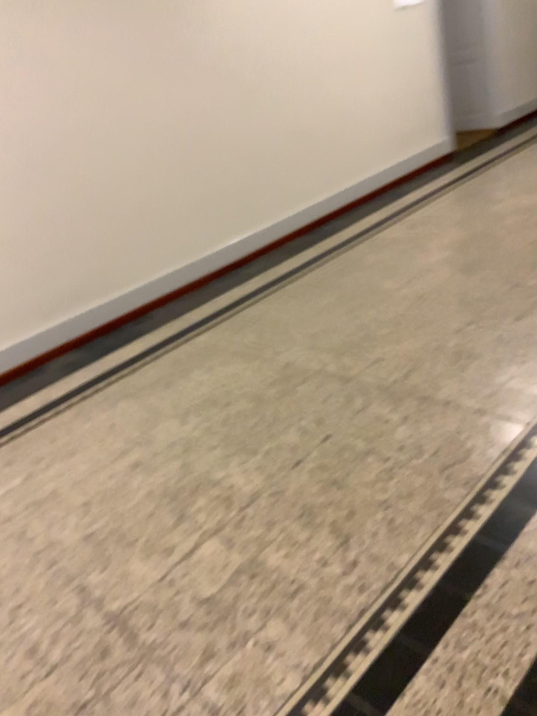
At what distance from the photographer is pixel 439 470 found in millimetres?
2043

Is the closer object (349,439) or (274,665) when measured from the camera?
(274,665)

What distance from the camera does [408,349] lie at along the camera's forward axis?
2.84m

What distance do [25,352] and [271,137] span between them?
8.31 feet

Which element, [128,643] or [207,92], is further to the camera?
[207,92]

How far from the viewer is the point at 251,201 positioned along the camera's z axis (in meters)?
4.80

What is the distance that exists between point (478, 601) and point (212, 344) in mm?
2194

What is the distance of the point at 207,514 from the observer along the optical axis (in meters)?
2.10

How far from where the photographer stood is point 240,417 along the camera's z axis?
2.64 metres

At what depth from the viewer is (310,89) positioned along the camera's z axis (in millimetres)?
4875

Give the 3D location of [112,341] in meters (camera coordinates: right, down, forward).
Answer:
(-1.00, -0.06, 3.86)

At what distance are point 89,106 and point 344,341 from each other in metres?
2.22

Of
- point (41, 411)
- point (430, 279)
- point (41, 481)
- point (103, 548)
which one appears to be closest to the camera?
point (103, 548)

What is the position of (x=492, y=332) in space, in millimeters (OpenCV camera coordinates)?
(1054, -81, 2809)

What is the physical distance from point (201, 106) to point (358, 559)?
359 centimetres

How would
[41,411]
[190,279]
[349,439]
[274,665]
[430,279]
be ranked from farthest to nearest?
1. [190,279]
2. [430,279]
3. [41,411]
4. [349,439]
5. [274,665]

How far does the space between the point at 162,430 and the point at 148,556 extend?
0.79m

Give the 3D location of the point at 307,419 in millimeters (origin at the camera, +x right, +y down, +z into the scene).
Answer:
(169, 289, 2502)

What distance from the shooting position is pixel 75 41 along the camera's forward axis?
3.61 m

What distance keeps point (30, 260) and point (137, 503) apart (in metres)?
2.03

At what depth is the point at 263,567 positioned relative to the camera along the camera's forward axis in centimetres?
182

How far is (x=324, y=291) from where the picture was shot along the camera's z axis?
149 inches
